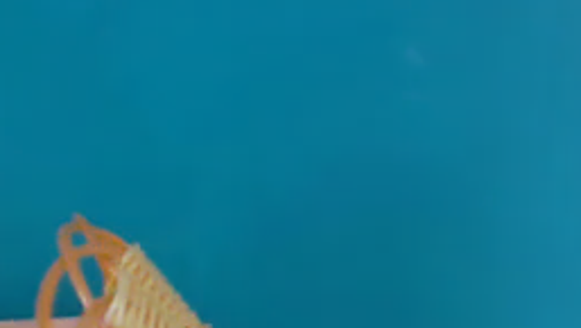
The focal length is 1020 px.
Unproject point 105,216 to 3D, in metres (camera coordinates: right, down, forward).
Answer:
(-0.085, 0.024, 0.463)

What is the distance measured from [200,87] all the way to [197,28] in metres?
0.03

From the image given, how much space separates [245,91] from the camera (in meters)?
0.49

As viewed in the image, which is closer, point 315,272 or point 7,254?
point 7,254

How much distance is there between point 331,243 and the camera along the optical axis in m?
0.50

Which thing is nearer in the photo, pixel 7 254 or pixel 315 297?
pixel 7 254

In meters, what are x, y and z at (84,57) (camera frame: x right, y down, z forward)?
(-0.095, -0.049, 0.466)

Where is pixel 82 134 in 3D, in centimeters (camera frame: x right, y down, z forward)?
(-9.5, -1.4, 46.3)

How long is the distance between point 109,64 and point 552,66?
0.23 m

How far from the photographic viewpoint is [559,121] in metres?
0.54

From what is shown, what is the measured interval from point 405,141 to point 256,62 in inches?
3.34

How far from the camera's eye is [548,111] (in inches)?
21.24

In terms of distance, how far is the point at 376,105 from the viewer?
0.51 m

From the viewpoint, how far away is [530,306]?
0.53 meters

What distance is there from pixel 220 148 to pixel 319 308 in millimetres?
91

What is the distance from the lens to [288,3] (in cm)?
50.0

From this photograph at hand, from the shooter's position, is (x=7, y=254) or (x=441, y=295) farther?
(x=441, y=295)

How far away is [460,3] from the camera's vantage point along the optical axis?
52.9 cm

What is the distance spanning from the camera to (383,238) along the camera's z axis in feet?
1.66

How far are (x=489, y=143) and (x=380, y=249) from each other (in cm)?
7.9

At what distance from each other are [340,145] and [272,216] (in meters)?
0.05
